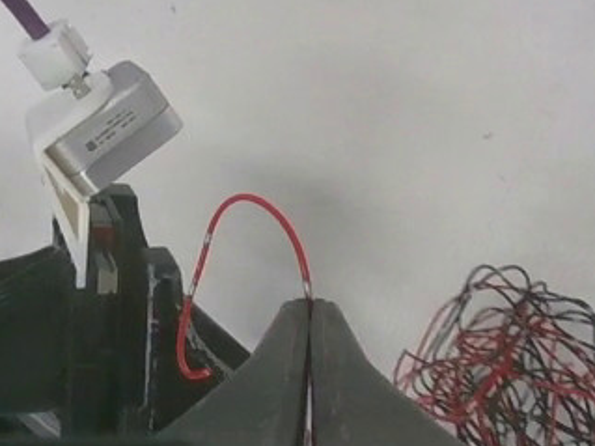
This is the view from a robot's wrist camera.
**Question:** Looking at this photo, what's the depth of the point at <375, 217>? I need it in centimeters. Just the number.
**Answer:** 43.9

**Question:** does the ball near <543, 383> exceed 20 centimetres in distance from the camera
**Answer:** Yes.

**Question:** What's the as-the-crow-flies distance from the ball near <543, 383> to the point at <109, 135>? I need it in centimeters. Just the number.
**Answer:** 25.0

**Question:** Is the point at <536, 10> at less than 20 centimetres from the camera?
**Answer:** No.

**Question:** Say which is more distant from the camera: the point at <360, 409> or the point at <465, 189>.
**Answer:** point at <465, 189>

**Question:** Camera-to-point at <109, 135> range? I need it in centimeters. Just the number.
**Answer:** 24.4

